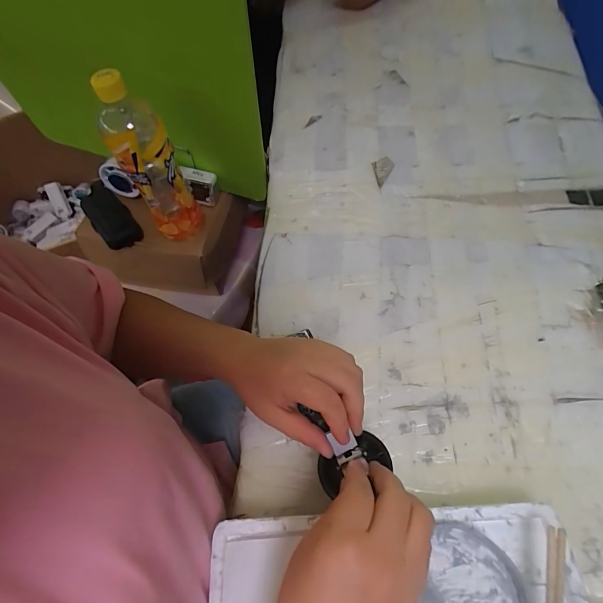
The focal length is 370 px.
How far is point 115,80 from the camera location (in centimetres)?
33.7

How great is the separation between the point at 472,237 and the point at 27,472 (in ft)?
1.478

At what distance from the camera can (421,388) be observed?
1.214 ft

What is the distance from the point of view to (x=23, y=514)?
0.566 ft

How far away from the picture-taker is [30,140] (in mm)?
1024

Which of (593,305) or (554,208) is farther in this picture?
(554,208)

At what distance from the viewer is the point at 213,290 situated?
2.096 feet

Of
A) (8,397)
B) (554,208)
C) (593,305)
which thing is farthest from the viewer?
(554,208)

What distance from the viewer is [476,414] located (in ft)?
1.167

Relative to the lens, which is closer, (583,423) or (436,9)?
(583,423)

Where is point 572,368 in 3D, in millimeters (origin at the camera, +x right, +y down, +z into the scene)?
(271, 67, 368)

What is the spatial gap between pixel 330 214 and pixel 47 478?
0.378 metres

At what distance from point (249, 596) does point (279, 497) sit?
0.076 metres

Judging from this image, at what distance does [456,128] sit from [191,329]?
1.460 feet

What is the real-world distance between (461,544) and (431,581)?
0.117 feet

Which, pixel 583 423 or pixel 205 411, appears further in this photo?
pixel 205 411

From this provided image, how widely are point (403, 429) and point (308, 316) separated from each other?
15.0 cm

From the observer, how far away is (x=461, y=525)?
0.287 m

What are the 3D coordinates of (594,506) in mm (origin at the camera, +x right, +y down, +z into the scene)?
(249, 174, 312)

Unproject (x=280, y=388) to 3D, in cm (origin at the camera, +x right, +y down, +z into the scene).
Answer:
(-1.7, 6.9, 29.0)

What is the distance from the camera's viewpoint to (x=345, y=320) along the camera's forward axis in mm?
402

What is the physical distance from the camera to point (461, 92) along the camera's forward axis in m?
0.536

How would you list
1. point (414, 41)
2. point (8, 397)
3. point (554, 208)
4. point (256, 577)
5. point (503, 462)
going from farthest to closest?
1. point (414, 41)
2. point (554, 208)
3. point (503, 462)
4. point (256, 577)
5. point (8, 397)
